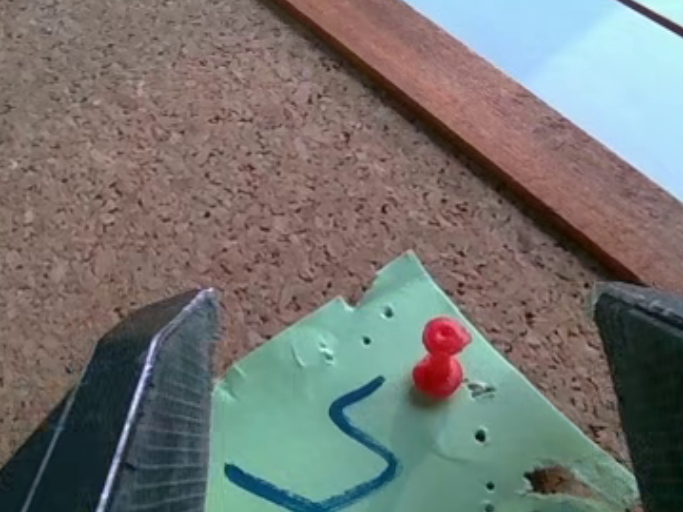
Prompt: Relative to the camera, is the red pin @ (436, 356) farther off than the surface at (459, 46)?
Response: No

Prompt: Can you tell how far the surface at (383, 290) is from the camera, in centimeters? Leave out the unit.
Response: 12.2

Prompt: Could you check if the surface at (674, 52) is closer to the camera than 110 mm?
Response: No

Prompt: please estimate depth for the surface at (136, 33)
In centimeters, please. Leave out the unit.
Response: 15.3

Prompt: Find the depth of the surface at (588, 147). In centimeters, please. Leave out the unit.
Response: 13.6

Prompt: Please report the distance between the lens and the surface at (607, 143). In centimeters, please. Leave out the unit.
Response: 15.3

